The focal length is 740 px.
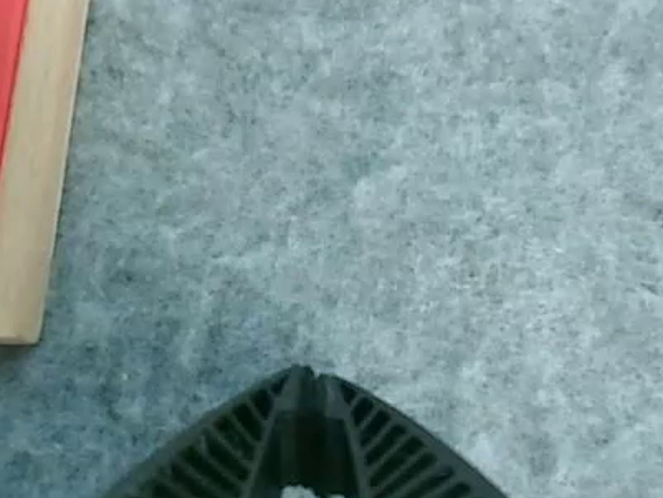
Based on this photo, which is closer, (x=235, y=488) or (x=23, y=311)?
(x=235, y=488)

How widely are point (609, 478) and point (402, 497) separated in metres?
0.067

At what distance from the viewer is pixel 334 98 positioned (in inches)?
6.55

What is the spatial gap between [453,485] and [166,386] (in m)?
0.072

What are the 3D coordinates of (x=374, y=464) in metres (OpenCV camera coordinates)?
(0.006, 0.030, 0.103)

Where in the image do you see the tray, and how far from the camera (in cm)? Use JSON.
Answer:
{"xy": [63, 98], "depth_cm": 16.1}

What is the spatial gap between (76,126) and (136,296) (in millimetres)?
41

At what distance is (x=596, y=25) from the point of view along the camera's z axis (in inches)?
6.73

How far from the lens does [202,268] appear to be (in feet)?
0.511

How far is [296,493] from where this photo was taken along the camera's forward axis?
144 millimetres

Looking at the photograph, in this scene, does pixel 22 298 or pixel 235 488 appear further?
pixel 22 298

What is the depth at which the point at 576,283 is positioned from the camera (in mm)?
154

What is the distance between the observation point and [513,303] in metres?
0.153

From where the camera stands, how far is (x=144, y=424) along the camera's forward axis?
147 millimetres

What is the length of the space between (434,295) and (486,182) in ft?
0.091

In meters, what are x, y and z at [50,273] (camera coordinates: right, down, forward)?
(-0.058, 0.005, 0.156)

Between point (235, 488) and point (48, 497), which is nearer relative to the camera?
point (235, 488)

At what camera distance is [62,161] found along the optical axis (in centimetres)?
16.0
